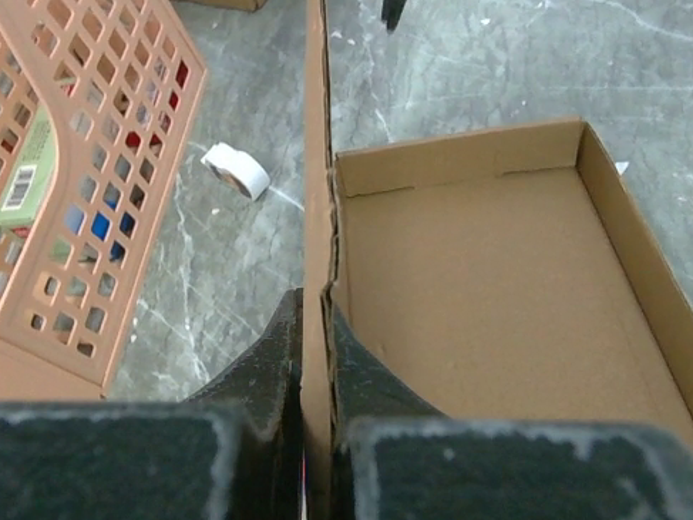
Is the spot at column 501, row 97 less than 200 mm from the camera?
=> nope
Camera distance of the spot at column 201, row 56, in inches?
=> 16.3
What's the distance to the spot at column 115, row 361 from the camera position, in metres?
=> 0.319
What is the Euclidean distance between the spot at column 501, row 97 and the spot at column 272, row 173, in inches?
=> 5.9
